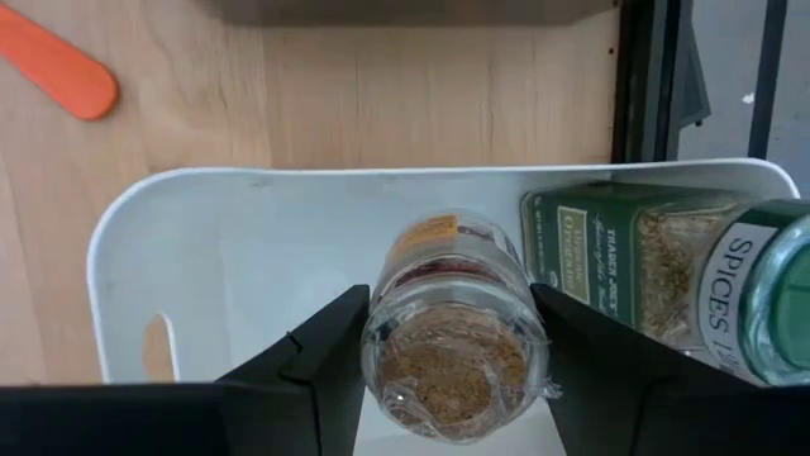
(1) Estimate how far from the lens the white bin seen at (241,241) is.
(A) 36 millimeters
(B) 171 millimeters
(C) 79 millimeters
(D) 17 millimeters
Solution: B
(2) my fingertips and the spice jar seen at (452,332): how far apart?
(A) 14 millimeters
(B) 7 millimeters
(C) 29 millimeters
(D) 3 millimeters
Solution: C
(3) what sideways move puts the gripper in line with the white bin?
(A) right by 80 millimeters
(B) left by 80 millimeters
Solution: B
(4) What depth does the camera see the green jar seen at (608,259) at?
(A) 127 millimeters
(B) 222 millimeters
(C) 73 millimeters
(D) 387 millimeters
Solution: A
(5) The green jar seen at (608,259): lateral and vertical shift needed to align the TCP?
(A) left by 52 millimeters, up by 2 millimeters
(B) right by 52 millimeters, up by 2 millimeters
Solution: B
